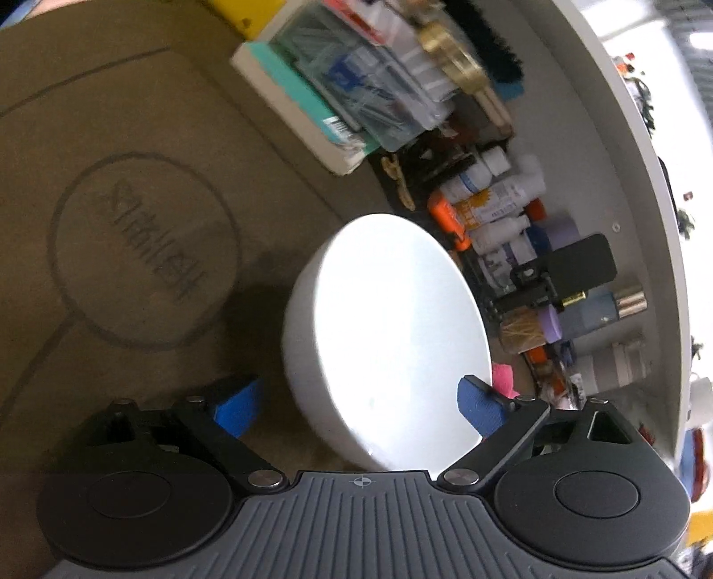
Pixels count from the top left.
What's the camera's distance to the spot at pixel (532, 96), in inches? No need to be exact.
13
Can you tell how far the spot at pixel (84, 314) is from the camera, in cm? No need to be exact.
10
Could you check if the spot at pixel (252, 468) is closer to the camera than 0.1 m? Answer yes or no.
yes
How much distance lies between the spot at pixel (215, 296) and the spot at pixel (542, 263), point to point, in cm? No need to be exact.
32
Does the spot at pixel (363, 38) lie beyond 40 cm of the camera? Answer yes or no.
no
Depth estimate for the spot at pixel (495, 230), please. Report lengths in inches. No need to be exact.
15
